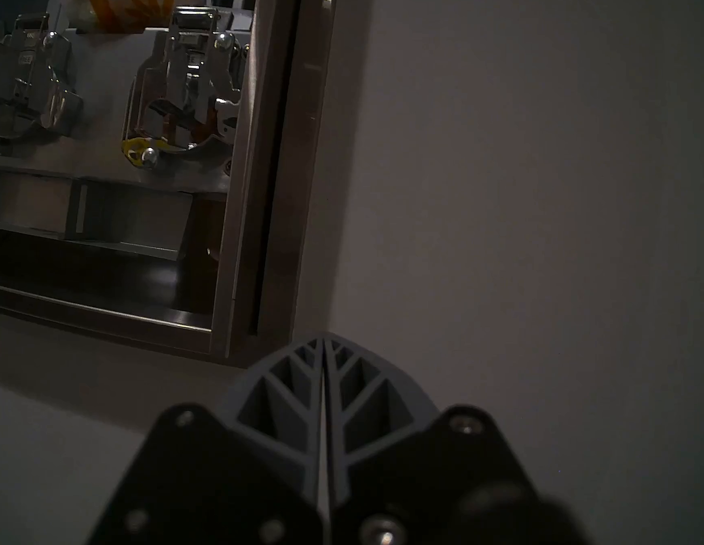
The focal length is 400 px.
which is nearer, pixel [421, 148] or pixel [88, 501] pixel [421, 148]
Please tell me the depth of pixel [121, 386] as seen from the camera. roughly 282 mm
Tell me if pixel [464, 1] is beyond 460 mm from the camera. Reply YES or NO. NO
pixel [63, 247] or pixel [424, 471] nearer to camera pixel [424, 471]
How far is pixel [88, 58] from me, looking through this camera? roughly 218 mm
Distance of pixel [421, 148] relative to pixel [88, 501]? roughly 389 mm
